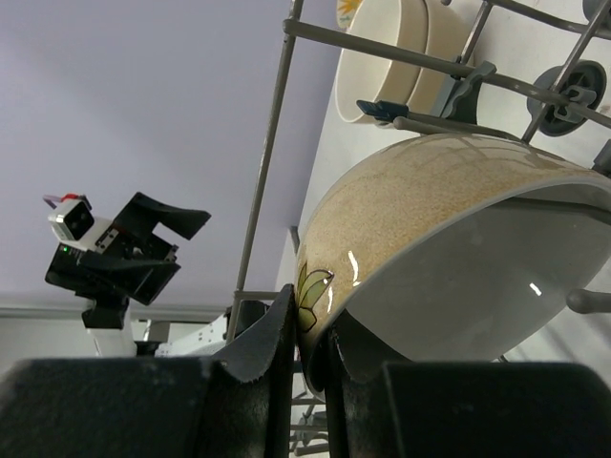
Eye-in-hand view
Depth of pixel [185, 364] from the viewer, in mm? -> 33 mm
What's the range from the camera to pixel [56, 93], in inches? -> 27.3 in
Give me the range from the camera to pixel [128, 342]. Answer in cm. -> 65.9 cm
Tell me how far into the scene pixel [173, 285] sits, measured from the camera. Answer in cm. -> 101.1 cm
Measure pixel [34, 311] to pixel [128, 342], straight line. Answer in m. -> 0.450 m
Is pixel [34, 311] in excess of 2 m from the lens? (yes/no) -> no
